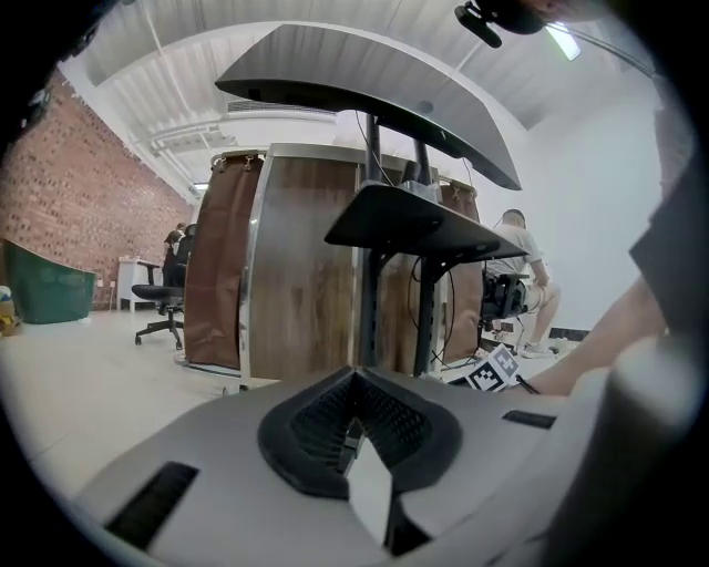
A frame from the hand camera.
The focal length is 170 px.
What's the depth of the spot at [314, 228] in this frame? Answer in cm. 55.9
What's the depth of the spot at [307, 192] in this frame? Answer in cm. 56.4
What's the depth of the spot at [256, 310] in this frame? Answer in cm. 50.6
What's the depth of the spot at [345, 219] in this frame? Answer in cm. 23.9
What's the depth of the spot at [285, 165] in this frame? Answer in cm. 55.5
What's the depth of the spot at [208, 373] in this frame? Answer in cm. 47.2
